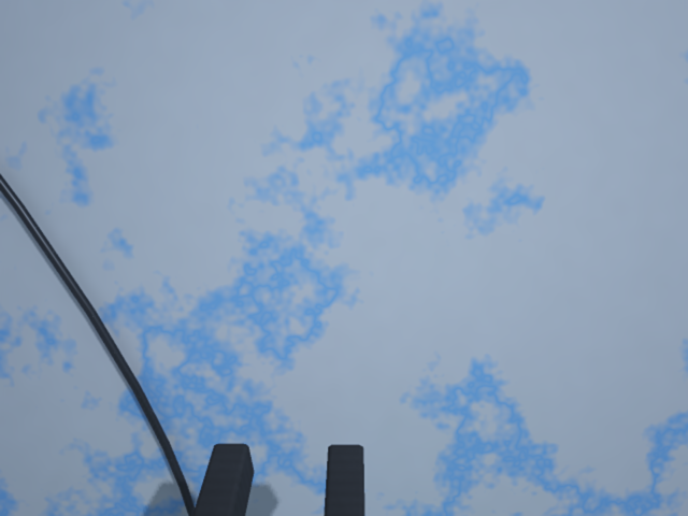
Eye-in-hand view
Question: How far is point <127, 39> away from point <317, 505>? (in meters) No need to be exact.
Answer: 0.18 meters

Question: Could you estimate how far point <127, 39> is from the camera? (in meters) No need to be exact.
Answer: 0.13 meters

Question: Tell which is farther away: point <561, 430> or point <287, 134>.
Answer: point <561, 430>

